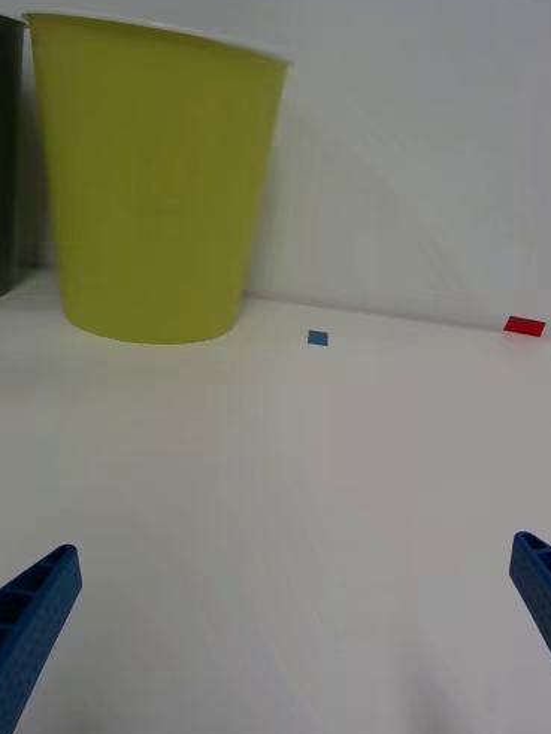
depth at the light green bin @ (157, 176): 17in
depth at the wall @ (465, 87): 22in
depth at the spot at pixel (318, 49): 22in
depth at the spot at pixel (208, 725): 8in
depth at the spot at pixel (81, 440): 14in
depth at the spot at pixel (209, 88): 16in
